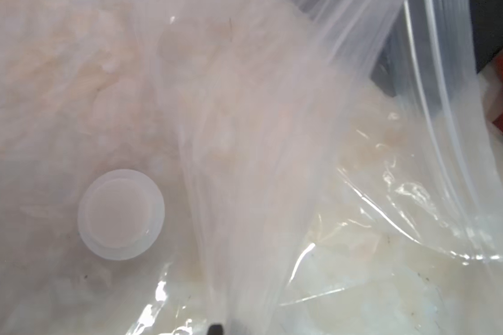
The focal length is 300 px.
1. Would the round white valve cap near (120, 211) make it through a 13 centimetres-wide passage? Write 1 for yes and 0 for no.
1
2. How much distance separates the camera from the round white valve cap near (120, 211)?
20.6 centimetres
